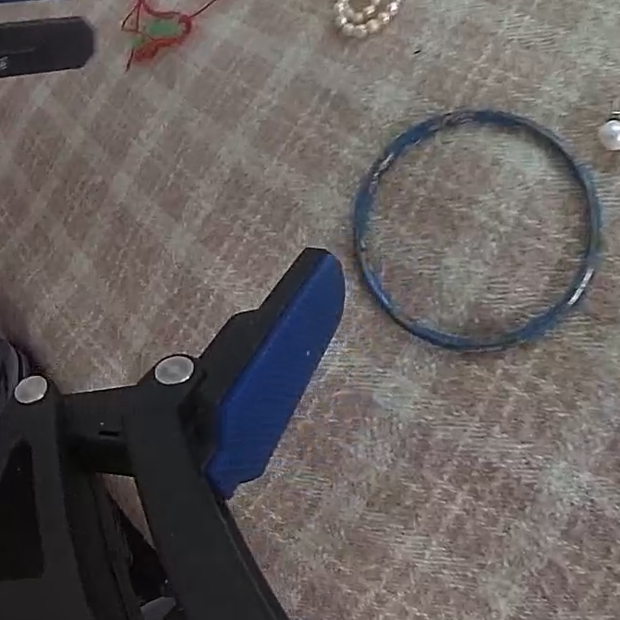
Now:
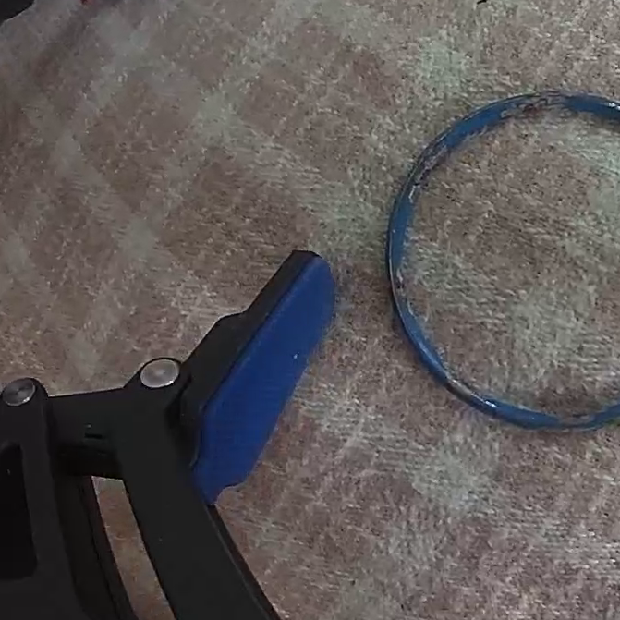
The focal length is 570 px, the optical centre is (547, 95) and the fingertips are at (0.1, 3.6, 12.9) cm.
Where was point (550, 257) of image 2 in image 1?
[465, 223]
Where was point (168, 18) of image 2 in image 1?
[196, 80]
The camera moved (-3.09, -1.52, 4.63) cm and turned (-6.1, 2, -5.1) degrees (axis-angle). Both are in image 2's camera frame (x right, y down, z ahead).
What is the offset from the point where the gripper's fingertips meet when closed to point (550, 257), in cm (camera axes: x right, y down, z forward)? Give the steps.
Match in image 1: (465, 223)
Lens distortion: small
Corrected for the turn = (465, 223) rotated by (6.1, -2, 5.1) degrees = (438, 153)
Shift in x = 438 - 550 = -112 px
Pixels from centre = 438 - 547 = -109 px
Depth = (focal length · move right - pixels from centre · move ahead) / shift = (570 · (-3.09) - (-109) · 4.63) / (-112) = (-1761.3 - (-504.67)) / (-112) = -1256.63 / (-112) = 11.2 cm
Right of the camera = (x - centre x) · depth / focal length = (550 - 547) · 11.2 / 570 = 0.1 cm
Down from the camera = (y - centre y) · depth / focal length = (257 - 95) · 11.2 / 570 = 3.2 cm
Offset = (right, down, depth) - fingertips = (0.1, 3.2, 11.2) - (0.1, 3.6, 12.9) = (0.0, -0.4, -1.7) cm
Would closing now pinch that exact spot? yes
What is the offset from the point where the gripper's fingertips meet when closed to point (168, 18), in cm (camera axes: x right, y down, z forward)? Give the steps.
Match in image 1: (196, 80)
Lens distortion: too large to triangulate
Estimated depth ≈ 13.6 cm
Right of the camera ≈ -10.9 cm
Down from the camera ≈ -2.2 cm
Offset = (right, down, depth) - fingertips = (-10.9, -2.2, 13.6) - (0.1, 3.6, 12.9) = (-11.0, -5.8, 0.7) cm
Would closing now pinch that exact spot? no
